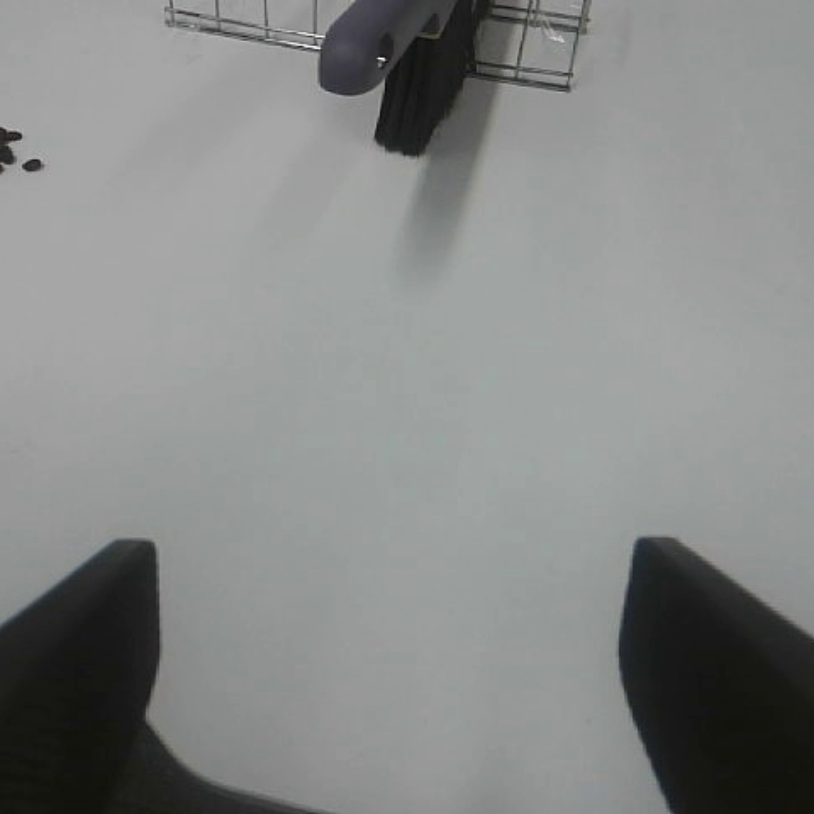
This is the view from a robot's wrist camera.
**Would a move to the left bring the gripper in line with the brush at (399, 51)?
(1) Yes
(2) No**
2

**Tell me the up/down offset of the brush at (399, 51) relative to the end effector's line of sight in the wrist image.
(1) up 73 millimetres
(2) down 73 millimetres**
1

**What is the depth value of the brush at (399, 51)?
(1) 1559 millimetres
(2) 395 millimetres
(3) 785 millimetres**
2

